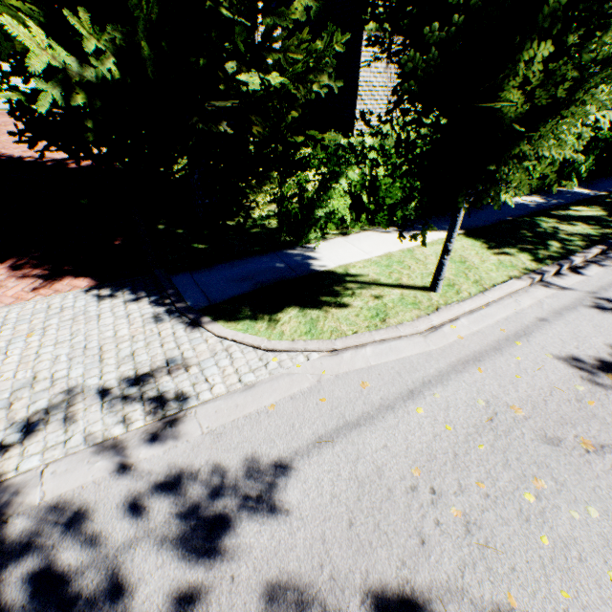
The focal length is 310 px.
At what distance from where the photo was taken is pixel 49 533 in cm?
240

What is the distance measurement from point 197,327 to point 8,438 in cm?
220

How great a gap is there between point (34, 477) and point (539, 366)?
568 cm

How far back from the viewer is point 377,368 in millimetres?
3887

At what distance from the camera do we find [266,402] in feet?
11.3

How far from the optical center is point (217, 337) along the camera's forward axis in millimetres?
4262

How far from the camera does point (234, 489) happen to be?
8.87 feet

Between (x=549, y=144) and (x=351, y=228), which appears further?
(x=351, y=228)

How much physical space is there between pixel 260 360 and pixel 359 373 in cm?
126

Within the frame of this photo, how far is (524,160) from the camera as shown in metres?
3.30

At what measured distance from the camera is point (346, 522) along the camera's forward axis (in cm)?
251

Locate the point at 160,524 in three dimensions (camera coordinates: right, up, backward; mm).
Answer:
(-1179, -1767, -2475)

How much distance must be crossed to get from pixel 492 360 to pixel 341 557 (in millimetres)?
3065

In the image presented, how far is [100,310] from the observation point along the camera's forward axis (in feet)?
15.6

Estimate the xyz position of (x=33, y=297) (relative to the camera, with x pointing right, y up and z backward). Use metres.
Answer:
(-4.47, 0.13, -5.03)

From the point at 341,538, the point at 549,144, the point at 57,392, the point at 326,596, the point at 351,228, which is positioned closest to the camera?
the point at 326,596

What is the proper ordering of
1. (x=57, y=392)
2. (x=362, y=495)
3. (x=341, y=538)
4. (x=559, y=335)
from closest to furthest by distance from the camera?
(x=341, y=538) → (x=362, y=495) → (x=57, y=392) → (x=559, y=335)

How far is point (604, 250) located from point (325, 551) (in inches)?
336

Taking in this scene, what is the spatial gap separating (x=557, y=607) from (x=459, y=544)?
2.11 feet

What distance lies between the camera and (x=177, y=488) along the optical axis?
8.86ft

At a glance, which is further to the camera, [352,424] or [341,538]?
[352,424]

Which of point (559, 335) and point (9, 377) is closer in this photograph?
point (9, 377)

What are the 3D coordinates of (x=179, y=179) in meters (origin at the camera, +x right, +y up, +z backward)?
(-3.85, 3.85, -9.30)
